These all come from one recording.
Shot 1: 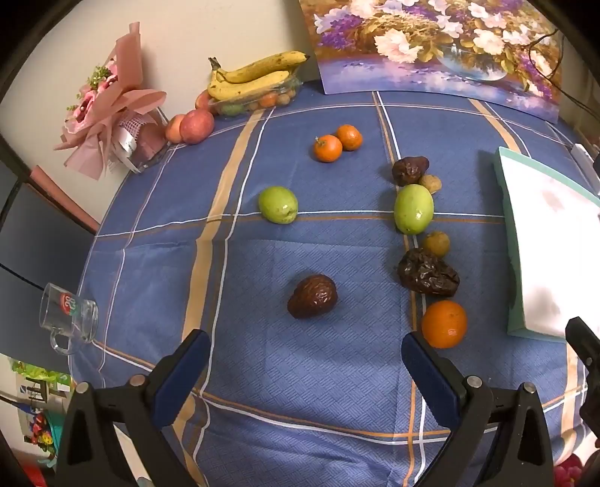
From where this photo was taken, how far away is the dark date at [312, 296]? 0.180 meters
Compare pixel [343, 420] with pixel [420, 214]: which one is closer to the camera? pixel [343, 420]
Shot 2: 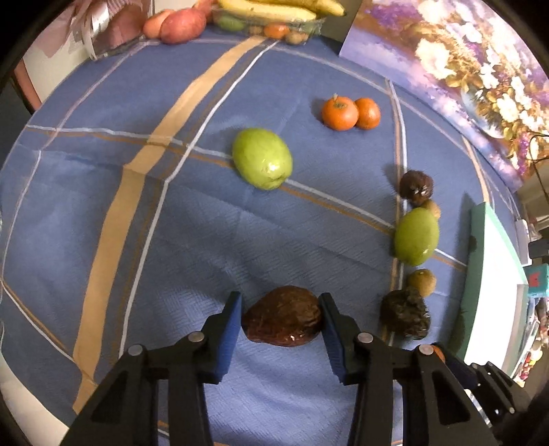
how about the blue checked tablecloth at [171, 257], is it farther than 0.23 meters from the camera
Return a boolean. false
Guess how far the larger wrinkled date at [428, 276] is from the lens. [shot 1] 0.162 meters
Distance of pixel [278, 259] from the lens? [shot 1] 0.229 meters
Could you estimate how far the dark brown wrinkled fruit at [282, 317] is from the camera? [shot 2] 0.098 meters
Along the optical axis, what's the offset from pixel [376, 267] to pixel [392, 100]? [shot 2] 0.069 meters
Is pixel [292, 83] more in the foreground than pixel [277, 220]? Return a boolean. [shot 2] false
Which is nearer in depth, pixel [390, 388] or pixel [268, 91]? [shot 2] pixel [390, 388]
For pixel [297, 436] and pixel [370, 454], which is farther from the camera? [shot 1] pixel [297, 436]
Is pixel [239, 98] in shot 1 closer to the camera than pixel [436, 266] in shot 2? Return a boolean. false
